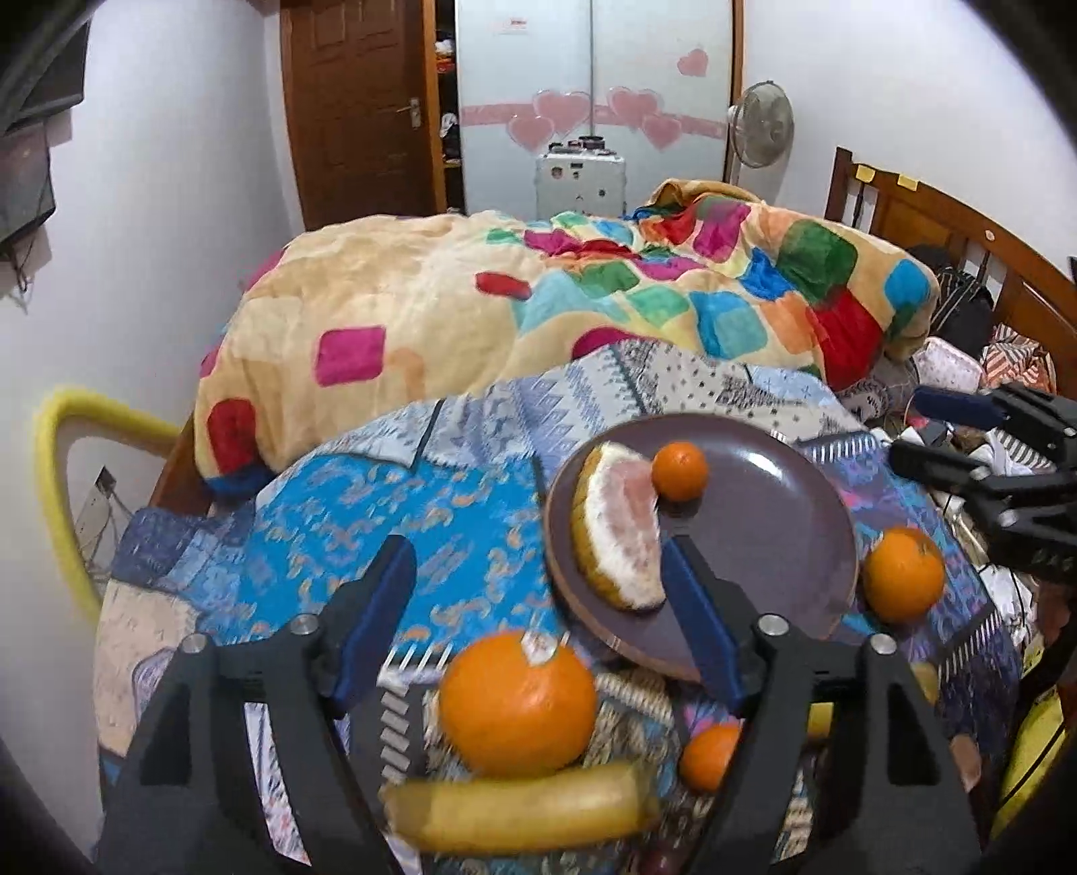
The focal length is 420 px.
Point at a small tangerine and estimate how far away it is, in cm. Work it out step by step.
Pixel: (679, 472)
Opposite edges: (680, 441), (680, 504)
Apparent size = 504 - 441 = 63 px
Actual size ≈ 3.8 cm
Depth = focal length * actual size / apparent size = 420 * 3.8 / 63 = 25.3 cm
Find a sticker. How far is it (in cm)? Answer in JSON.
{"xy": [538, 647], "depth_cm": 14.8}
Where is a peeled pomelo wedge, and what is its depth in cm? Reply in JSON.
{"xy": [622, 532], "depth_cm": 21.0}
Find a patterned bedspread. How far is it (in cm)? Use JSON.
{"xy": [418, 512], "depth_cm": 25.3}
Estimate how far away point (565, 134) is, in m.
1.56
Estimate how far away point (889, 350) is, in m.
0.57
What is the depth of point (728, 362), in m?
0.48
